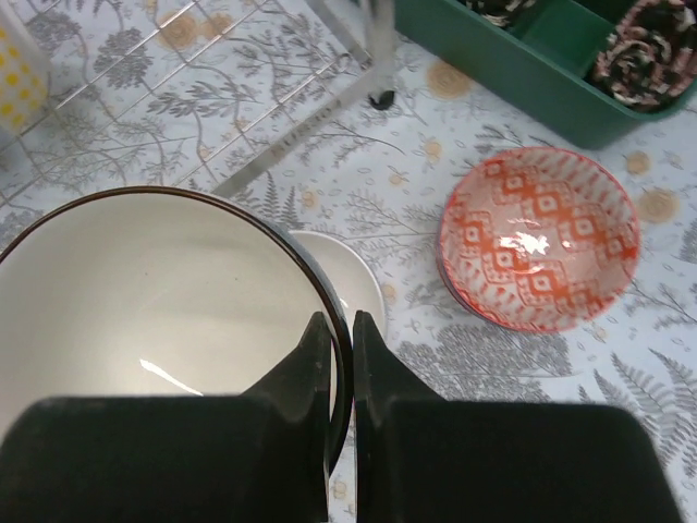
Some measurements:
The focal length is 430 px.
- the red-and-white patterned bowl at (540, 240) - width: 11.8 cm
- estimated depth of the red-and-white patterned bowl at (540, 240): 30.8 cm
